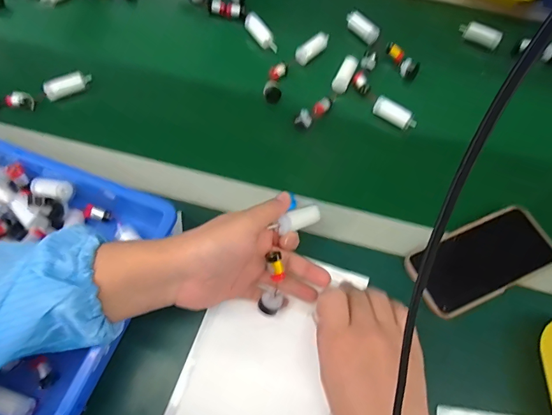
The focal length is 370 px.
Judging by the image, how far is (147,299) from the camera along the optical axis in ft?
0.972

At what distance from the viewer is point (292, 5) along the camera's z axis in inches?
30.95

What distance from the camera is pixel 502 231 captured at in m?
0.427

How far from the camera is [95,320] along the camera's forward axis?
27.4 cm

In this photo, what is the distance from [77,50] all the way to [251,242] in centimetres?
76.4

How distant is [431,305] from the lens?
38.7 cm

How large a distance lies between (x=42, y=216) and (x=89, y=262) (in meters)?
0.140

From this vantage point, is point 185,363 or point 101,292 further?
point 185,363

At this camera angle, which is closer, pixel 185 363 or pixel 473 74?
pixel 185 363

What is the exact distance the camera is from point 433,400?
359mm

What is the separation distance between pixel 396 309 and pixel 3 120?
549mm

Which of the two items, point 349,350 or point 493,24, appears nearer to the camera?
point 349,350

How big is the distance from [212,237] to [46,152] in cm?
34.4

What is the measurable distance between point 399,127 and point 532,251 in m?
0.215

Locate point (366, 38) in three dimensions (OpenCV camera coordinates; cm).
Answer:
(13.7, -25.5, 56.2)

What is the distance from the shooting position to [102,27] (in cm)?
81.6

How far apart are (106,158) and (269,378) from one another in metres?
0.347

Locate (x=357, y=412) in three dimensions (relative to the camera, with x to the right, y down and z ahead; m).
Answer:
(0.063, 0.157, 0.285)

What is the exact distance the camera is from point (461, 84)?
1.842ft

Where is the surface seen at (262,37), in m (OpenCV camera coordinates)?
(-0.020, -0.248, 0.544)

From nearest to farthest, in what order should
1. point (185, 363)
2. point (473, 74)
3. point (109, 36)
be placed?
point (185, 363) < point (473, 74) < point (109, 36)

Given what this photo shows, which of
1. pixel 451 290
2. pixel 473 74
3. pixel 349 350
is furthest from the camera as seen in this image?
pixel 473 74

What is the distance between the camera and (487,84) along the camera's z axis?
55.4 centimetres
